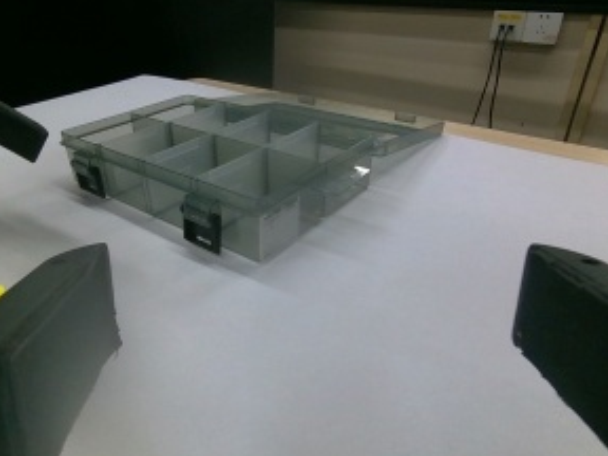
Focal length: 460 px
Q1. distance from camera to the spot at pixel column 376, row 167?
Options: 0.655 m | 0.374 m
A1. 0.374 m

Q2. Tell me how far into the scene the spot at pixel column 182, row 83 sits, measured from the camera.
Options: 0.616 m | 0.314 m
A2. 0.616 m

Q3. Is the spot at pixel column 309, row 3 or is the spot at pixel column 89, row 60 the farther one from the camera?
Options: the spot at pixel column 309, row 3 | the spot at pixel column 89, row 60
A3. the spot at pixel column 309, row 3

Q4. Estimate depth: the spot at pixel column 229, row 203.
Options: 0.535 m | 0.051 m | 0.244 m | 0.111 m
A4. 0.244 m

